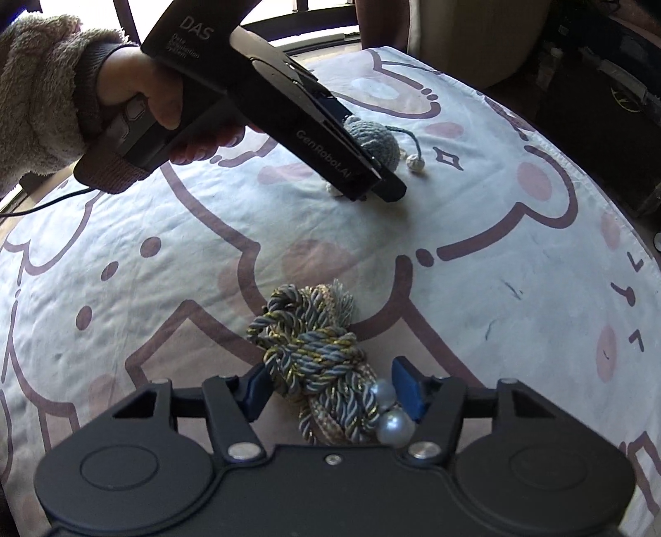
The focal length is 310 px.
Seen from the camera, the point at x=323, y=46 lies at a depth of 20.8 in.
The segment joining the point at x=90, y=350 and the point at x=114, y=496 has a length of 7.8 in.
In this image, the depth of the point at x=246, y=460 is roughly 2.1 in.
The point at x=90, y=350 is at a depth of 6.7 in.
The camera sees the point at x=114, y=496 at a depth of 1.3 in.
